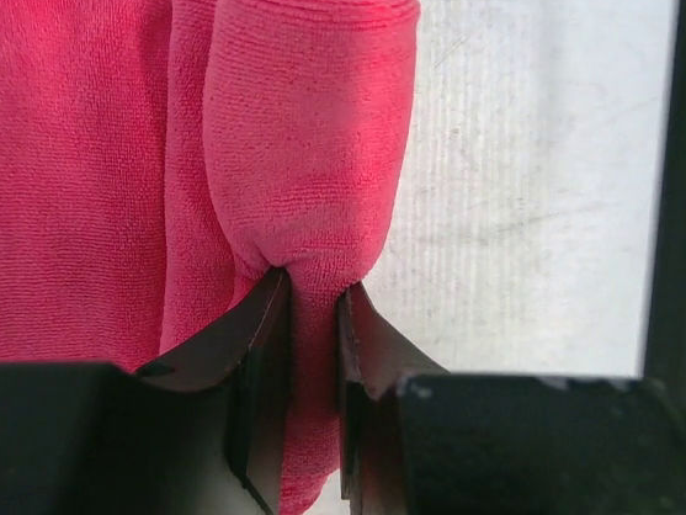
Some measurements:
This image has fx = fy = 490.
The forward distance from the fingertips along the gripper's axis to the pink cloth seen at (161, 133) is 3 cm.
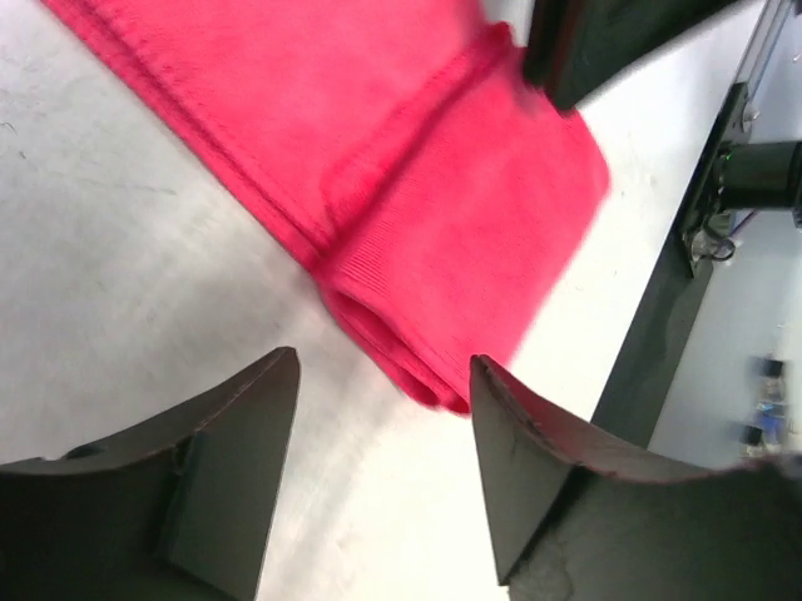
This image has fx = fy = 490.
The forward distance from the fingertips along the gripper's axis to the pink towel seen at (377, 130) is 9 cm.
